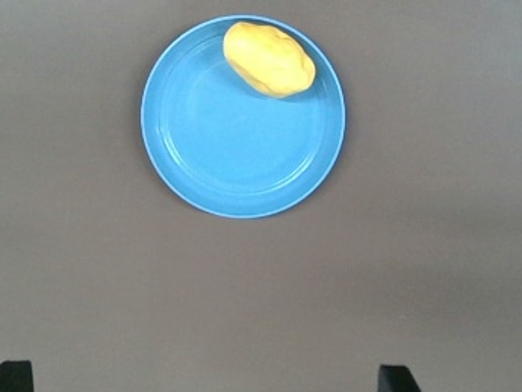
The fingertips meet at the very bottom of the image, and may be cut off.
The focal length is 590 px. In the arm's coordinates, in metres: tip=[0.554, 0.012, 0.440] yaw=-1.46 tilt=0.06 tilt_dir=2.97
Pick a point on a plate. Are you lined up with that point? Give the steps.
Plate: pixel (239, 147)
Where the gripper would land: (242, 147)
Error right in the picture ≈ -0.003 m
Error up in the picture ≈ 0.000 m
Picture right, in the arm's axes = (cos(yaw), sin(yaw)) = (cos(-1.46), sin(-1.46)) = (0.111, -0.994)
Picture up, in the arm's axes = (-sin(yaw), cos(yaw)) = (0.994, 0.111)
Move = error right × picture right + error up × picture up = -0.003 × (0.111, -0.994) + 0.000 × (0.994, 0.111) = (0.000, 0.003) m
Goal = tip + move = (0.554, 0.012) + (0.000, 0.003) = (0.554, 0.015) m
Distance to move = √(0.000² + 0.003²) = 0.003 m
Lined up (within 0.02 m)? 0.003 < 0.02, so yes
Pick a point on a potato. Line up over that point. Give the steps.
Potato: pixel (270, 56)
Where the gripper would land: (242, 147)
Error right in the picture ≈ 0.027 m
Error up in the picture ≈ 0.091 m
Picture right, in the arm's axes = (cos(yaw), sin(yaw)) = (cos(-1.46), sin(-1.46)) = (0.111, -0.994)
Picture up, in the arm's axes = (-sin(yaw), cos(yaw)) = (0.994, 0.111)
Move = error right × picture right + error up × picture up = 0.027 × (0.111, -0.994) + 0.091 × (0.994, 0.111) = (0.093, -0.017) m
Goal = tip + move = (0.554, 0.012) + (0.093, -0.017) = (0.647, -0.005) m
Distance to move = √(0.093² + (-0.017)²) = 0.095 m
Lined up already (within 0.02 m)? 0.095 ≥ 0.02, so no
